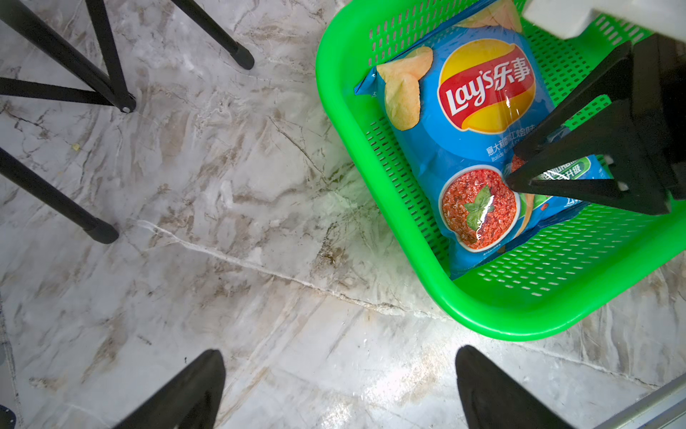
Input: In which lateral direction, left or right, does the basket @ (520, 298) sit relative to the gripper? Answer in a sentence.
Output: To grasp the basket @ (520, 298), the jaws have to slide right.
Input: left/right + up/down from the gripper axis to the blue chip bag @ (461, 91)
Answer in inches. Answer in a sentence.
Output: The alignment correction needed for the blue chip bag @ (461, 91) in the gripper frame is 3.8 in to the right and 3.5 in up.
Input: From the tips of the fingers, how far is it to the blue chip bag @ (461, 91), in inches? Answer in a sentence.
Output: From the end effector fingertips to the blue chip bag @ (461, 91) it is 7.9 in.
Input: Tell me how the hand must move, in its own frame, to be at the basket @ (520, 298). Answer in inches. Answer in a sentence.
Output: In the gripper frame, the offset from the fingertips to the basket @ (520, 298) is 5.1 in to the right, 1.4 in down and 2.7 in forward.
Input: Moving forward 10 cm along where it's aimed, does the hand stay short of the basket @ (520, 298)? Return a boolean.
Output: False
